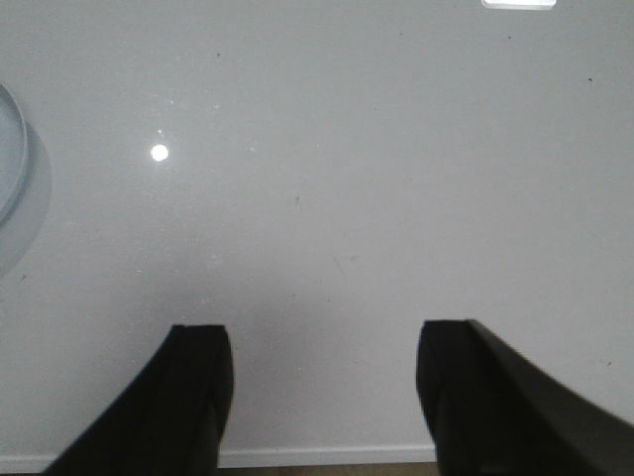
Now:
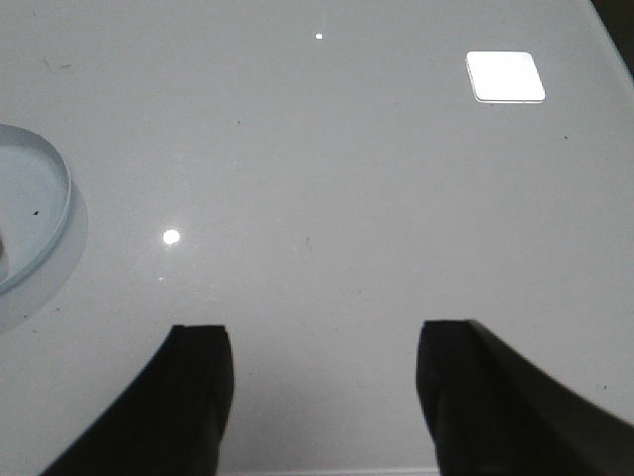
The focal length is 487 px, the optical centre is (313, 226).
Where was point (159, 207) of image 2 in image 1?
[134, 157]
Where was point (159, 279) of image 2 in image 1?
[137, 240]
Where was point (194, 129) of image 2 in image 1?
[171, 62]
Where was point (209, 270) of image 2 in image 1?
[192, 231]
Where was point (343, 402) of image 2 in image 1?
[336, 376]
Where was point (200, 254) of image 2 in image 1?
[182, 212]
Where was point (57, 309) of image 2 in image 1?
[26, 274]
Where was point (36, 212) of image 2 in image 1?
out of view
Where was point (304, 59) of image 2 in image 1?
out of view
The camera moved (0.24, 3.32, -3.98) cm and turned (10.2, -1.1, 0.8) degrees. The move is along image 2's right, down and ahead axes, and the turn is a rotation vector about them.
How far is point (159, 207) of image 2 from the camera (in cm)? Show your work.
Same point in image 1: (134, 157)
Lens distortion: small
Corrected for the turn = (134, 157) rotated by (-10.2, 1.1, -0.8) degrees = (146, 247)
Parallax in y = 247 - 207 = 40 px
Pixels from centre = 247 - 226 = 21 px
Depth = (focal length * move down - pixels from centre * move ahead) / parallax = (487 * 3.32 - 21 * (-3.98)) / 40 = (1616.84 - (-83.58)) / 40 = 1700.42 / 40 = 42.5 cm
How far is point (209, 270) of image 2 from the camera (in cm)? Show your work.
Same point in image 1: (192, 231)
Lens distortion: small
Corrected for the turn = (192, 231) rotated by (-10.2, 1.1, -0.8) degrees = (200, 320)
Parallax in y = 320 - 270 = 50 px
Pixels from centre = 320 - 226 = 94 px
Depth = (focal length * move down - pixels from centre * move ahead) / parallax = (487 * 3.32 - 94 * (-3.98)) / 50 = (1616.84 - (-374.12)) / 50 = 1990.96 / 50 = 39.8 cm
